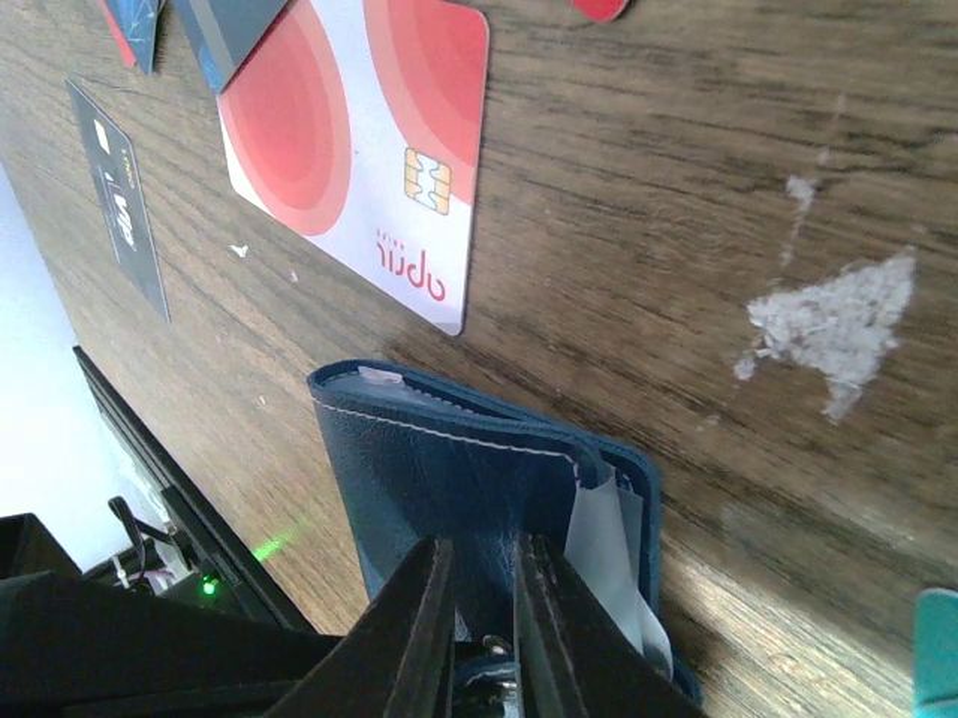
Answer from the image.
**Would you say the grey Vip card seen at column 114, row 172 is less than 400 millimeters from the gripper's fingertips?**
Yes

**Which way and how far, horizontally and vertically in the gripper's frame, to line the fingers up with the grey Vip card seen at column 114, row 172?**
0.142 meters left, 0.042 meters up

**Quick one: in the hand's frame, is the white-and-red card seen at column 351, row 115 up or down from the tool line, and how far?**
0.067 meters up

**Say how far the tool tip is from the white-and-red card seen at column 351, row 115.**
About 0.083 meters

